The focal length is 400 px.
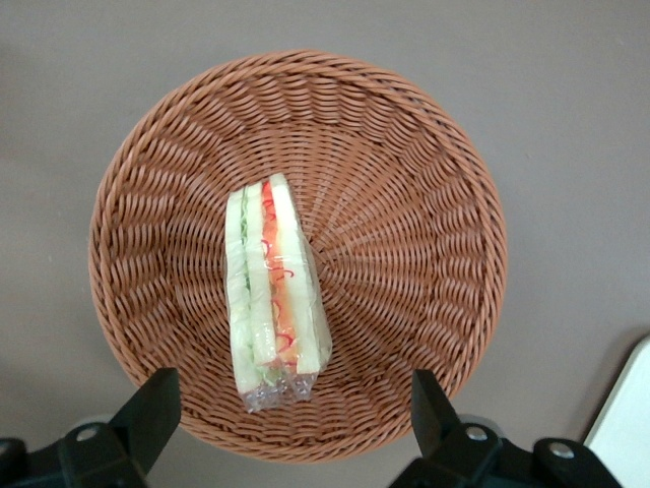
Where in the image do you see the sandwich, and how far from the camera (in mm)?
(272, 286), 233 mm

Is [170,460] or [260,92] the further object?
[170,460]

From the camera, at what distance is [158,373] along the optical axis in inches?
5.50

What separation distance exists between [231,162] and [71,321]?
0.639 ft

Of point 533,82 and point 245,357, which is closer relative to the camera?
point 245,357

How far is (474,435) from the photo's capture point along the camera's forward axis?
0.335 feet

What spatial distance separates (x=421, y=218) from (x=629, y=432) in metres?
0.278

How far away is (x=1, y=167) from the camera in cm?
31.5

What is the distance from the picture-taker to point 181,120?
0.875 ft

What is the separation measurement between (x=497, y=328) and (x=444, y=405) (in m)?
0.248

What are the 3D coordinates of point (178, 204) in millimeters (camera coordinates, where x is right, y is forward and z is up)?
(-117, 309, 35)

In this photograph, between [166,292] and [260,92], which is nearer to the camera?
[260,92]

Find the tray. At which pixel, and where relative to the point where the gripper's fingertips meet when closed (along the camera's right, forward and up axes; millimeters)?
(625, 427), offset (281, 191, -108)

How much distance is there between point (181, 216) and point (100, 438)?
228mm

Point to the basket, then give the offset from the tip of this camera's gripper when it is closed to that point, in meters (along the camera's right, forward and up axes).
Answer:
[407, 253], offset (0.076, 0.151, 0.049)

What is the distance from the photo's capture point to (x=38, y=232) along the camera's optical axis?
32.3 cm

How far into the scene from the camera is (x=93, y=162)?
31.6 cm

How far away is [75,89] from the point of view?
308 mm

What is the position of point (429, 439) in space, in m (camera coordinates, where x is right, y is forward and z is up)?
(0.031, 0.121, -0.059)

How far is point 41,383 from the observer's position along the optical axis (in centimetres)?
34.0
